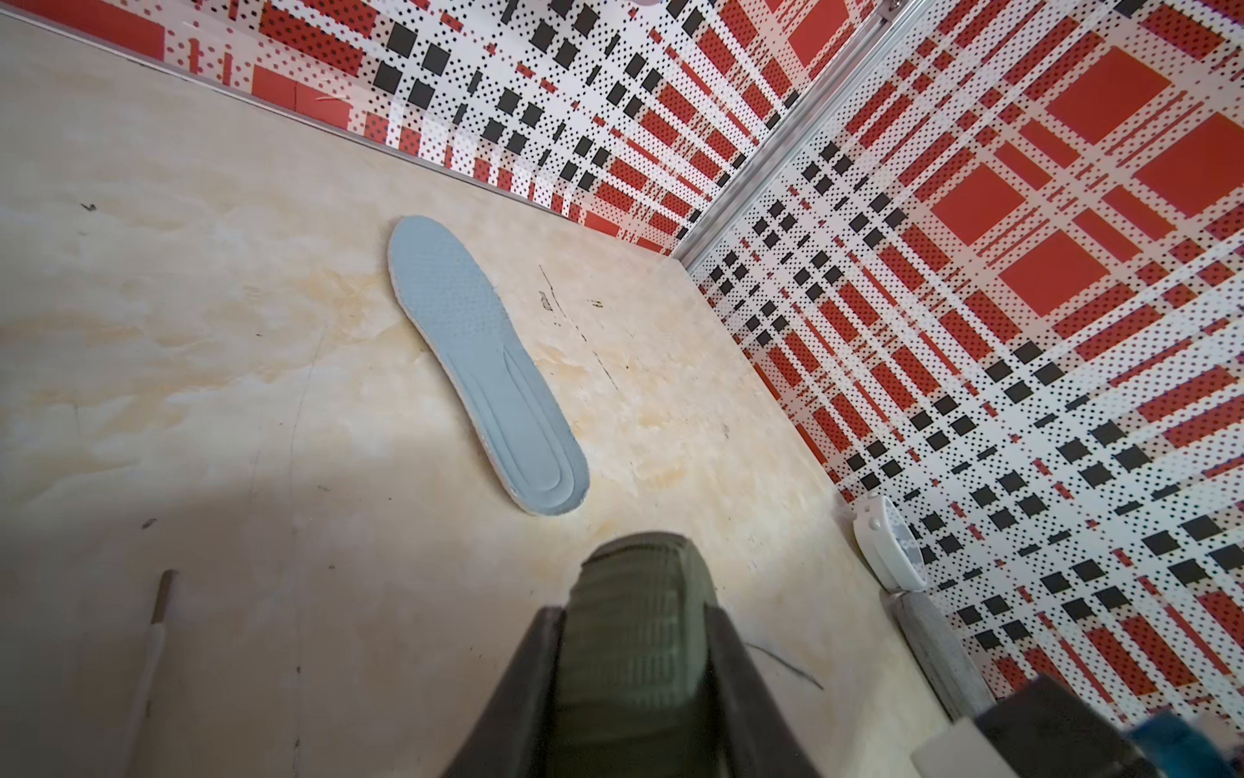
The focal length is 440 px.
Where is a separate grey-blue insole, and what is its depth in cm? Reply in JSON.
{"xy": [484, 364], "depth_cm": 29.1}
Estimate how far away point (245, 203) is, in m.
0.252
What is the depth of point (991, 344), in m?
0.542
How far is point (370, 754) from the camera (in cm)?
15.4
